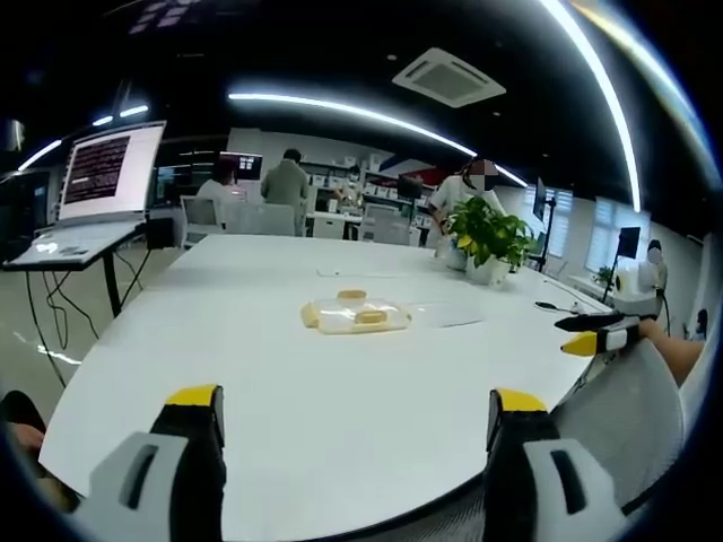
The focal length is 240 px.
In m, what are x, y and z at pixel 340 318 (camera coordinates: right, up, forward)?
(-0.032, -0.067, 0.395)

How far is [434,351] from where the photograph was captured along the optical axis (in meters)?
0.37

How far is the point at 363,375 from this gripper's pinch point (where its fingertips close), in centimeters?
18.7

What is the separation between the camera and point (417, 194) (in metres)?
4.10

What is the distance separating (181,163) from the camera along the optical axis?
3.69m

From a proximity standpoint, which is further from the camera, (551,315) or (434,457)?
(551,315)

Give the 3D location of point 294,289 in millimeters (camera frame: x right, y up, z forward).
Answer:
(-150, -24, 535)

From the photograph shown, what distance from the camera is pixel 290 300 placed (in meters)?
0.47

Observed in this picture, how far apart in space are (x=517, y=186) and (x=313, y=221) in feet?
17.15

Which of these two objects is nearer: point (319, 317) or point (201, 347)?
point (201, 347)

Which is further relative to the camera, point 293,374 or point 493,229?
point 493,229

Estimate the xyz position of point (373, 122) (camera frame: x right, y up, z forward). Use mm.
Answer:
(290, 3303, 4258)

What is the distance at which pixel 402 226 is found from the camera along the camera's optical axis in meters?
3.04

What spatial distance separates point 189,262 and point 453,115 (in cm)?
412.0

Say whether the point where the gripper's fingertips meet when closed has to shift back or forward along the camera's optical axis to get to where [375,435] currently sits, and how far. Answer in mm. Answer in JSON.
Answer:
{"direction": "forward", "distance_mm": 80}

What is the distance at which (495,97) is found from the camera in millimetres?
2071

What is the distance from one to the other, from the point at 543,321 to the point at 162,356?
0.90 m

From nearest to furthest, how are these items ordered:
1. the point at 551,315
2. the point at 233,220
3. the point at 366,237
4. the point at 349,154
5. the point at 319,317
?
the point at 319,317 < the point at 551,315 < the point at 233,220 < the point at 366,237 < the point at 349,154

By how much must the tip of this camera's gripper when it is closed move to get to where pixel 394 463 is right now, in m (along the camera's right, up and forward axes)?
(0.035, -0.121, 0.047)

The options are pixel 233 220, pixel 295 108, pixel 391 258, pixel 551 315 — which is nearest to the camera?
pixel 551 315

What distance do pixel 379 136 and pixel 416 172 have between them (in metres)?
1.38

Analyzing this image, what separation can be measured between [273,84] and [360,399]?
4.20 metres

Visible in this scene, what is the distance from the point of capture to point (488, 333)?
0.45m

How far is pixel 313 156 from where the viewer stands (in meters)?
5.03

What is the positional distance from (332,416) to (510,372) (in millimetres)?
299

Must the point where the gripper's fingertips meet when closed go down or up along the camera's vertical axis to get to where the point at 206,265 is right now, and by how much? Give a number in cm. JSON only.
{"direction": "up", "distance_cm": 8.8}

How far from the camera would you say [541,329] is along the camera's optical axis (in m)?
0.50
